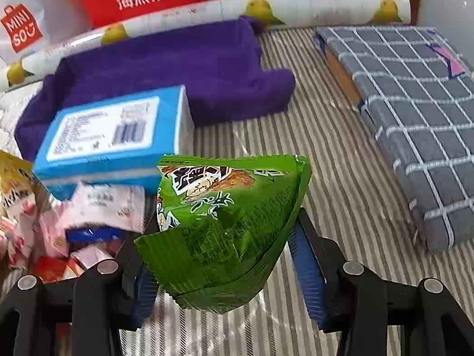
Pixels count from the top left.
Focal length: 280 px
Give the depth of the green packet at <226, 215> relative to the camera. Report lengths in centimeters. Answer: Around 8.4 cm
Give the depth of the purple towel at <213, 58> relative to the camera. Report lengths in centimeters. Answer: Around 40.7 cm
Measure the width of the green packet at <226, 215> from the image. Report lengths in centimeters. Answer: Around 4.9 cm
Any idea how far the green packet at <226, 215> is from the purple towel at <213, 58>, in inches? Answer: Around 14.0 in
